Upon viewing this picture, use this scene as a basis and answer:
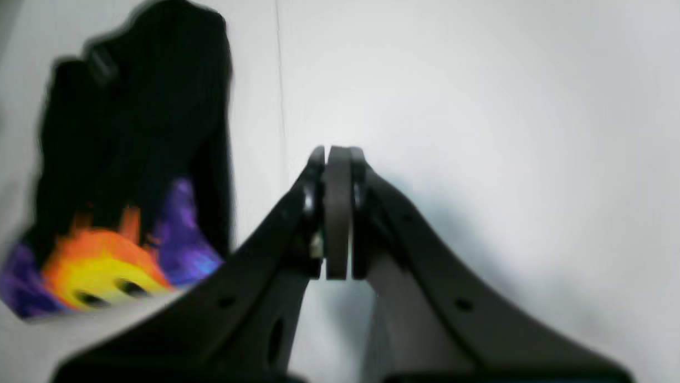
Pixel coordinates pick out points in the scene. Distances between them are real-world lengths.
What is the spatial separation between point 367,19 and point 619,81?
179 mm

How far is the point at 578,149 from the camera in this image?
19.2 centimetres

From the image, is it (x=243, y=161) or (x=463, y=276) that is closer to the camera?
(x=463, y=276)

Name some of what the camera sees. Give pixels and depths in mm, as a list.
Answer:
- shirt [125,161]: 244 mm

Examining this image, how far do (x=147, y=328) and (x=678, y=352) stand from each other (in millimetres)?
253

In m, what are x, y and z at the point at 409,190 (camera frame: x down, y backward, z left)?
(-0.001, -0.209, -0.048)

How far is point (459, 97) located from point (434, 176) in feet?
0.194

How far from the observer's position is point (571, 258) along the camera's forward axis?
7.17 inches

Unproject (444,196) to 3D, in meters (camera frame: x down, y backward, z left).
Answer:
(0.003, -0.203, -0.070)

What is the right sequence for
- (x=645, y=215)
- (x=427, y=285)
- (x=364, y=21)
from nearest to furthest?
(x=427, y=285)
(x=645, y=215)
(x=364, y=21)

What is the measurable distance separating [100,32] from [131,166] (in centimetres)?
19.1

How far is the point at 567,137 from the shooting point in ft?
0.639

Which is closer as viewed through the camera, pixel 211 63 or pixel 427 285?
pixel 427 285

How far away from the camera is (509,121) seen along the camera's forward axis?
0.204m

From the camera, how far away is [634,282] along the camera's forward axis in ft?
0.564

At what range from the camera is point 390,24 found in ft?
0.780

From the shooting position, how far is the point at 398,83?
8.94 inches

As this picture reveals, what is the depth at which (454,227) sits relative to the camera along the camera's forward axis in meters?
0.198
